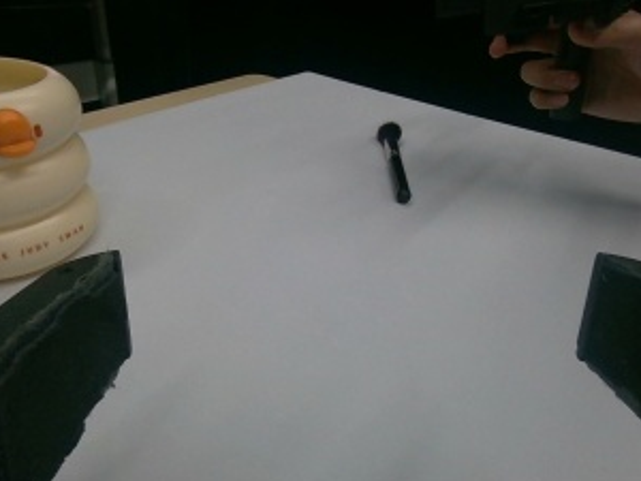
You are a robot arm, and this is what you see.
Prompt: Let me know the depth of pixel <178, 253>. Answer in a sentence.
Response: The z-distance from the camera to pixel <178, 253> is 29.1cm.

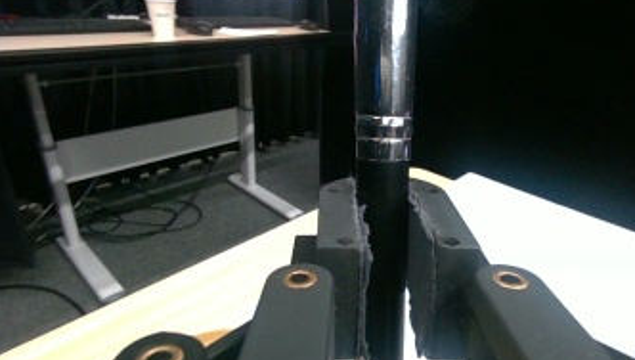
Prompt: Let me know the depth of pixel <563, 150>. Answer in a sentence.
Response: The z-distance from the camera to pixel <563, 150> is 95.9cm.

